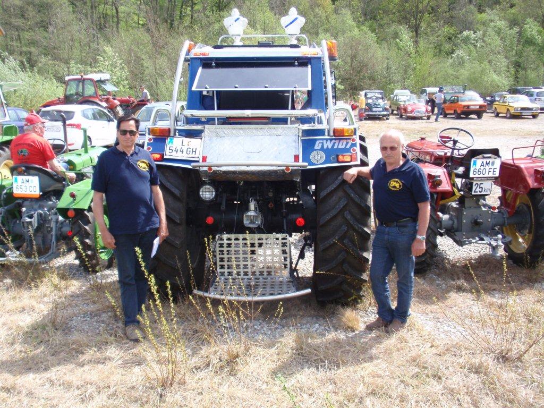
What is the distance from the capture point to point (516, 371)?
11.1 ft

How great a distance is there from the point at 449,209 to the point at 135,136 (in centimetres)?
372

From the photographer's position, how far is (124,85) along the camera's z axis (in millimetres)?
28344

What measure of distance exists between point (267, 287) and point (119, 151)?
178cm

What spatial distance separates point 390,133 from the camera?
3.76 meters

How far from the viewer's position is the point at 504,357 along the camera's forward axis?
352cm

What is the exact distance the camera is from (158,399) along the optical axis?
3.15m

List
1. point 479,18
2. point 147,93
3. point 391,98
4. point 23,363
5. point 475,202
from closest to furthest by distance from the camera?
1. point 23,363
2. point 475,202
3. point 147,93
4. point 391,98
5. point 479,18

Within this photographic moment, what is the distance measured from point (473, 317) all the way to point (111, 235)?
125 inches

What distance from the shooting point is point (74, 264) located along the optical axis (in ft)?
19.6

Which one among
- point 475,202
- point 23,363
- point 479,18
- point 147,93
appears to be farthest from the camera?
point 479,18

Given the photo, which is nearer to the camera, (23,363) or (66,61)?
(23,363)

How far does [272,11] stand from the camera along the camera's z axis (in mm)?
38719

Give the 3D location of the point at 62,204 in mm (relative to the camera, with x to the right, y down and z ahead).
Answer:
(-2314, 9, 5328)

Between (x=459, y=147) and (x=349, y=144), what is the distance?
246cm

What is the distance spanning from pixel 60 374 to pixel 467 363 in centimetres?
293

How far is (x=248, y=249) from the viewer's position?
4266mm

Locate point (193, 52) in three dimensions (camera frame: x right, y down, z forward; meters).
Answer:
(-0.81, -1.56, 4.95)

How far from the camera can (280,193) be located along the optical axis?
465cm

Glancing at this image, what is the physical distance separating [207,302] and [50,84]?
25.3 meters

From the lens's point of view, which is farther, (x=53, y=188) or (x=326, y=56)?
(x=53, y=188)

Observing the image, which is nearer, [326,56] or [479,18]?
[326,56]

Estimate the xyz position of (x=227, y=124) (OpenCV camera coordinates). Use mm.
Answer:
(-444, -800, 4816)
